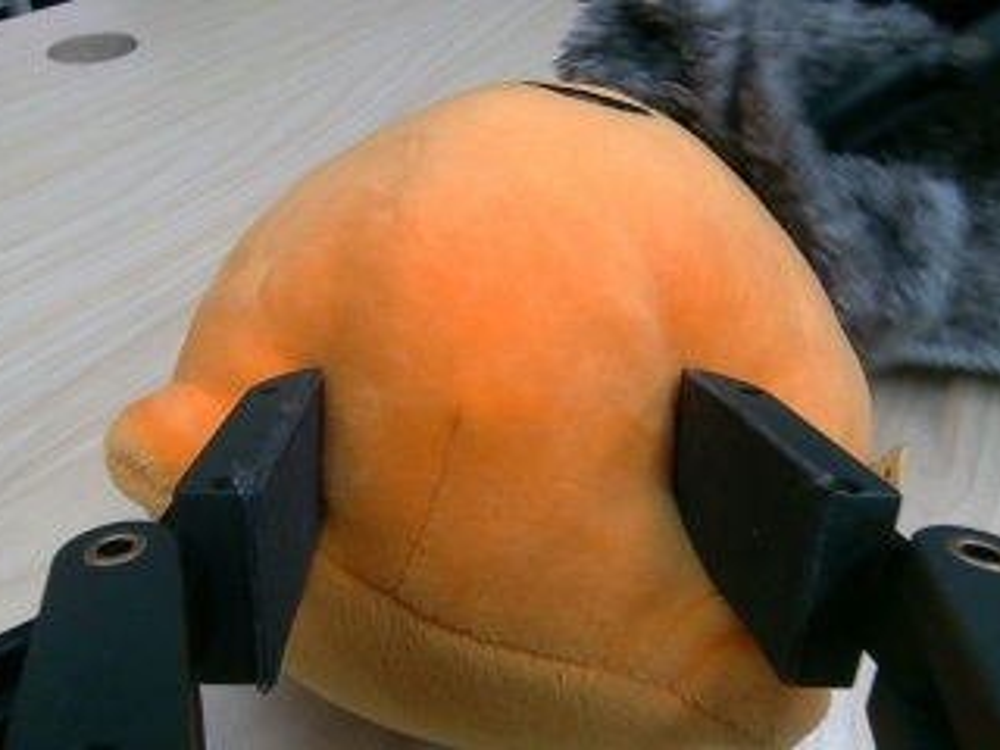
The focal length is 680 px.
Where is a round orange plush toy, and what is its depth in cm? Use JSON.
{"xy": [514, 267], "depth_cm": 8.7}
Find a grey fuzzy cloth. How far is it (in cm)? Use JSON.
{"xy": [932, 235], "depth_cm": 15.4}
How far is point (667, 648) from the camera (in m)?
0.084
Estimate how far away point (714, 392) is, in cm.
8.3
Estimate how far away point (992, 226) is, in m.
0.166
